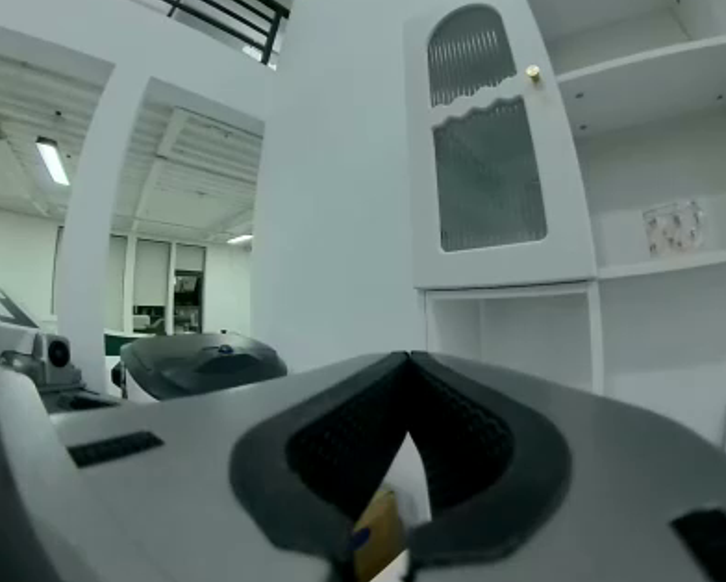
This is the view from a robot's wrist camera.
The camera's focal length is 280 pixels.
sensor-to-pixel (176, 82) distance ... 125.5 cm
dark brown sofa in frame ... N
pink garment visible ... N
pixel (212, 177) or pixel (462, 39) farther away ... pixel (212, 177)
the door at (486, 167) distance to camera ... 38.9 cm
